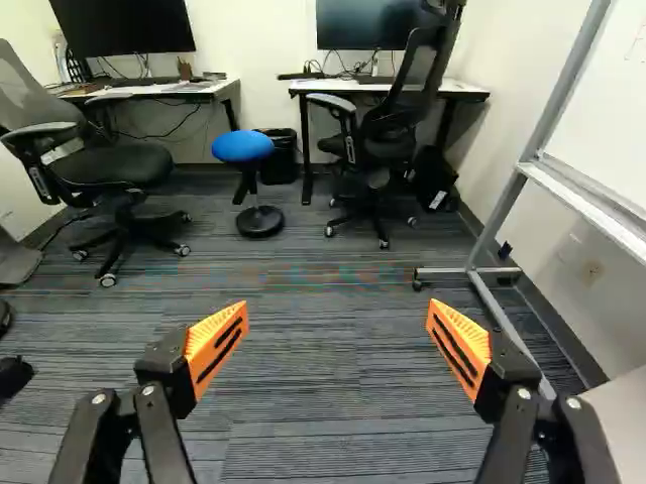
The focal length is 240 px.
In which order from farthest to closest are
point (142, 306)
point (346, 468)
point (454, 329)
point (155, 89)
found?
point (155, 89)
point (142, 306)
point (346, 468)
point (454, 329)

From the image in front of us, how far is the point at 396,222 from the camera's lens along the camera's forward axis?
1.775 metres

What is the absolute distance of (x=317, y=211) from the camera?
1.890m

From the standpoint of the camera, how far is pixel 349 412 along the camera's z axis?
86.3 cm

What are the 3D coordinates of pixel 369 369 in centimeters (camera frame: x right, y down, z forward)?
(15.7, 48.0, 97.7)

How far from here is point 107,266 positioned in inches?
51.75

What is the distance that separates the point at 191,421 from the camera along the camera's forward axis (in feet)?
2.744

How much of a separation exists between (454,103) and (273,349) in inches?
84.44

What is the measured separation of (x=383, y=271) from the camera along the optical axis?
1.391 metres

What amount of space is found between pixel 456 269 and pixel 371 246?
1.695ft

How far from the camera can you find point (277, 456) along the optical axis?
2.520 ft

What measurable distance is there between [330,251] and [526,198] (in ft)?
3.601

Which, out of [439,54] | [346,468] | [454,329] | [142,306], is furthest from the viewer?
[142,306]

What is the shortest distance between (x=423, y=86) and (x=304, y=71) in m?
1.109

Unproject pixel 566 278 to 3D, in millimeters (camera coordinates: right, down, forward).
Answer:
(1023, 116, 1019)

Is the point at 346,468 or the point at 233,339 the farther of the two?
the point at 346,468

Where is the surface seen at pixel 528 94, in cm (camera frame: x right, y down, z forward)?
(102.0, -81.8, 121.0)

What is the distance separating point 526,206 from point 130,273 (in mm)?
2199

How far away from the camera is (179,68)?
1.712 meters

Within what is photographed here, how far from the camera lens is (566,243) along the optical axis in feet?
3.344

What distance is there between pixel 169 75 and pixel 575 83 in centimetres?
241.4

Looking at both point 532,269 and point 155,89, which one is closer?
point 532,269

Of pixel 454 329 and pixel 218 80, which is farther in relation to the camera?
pixel 218 80
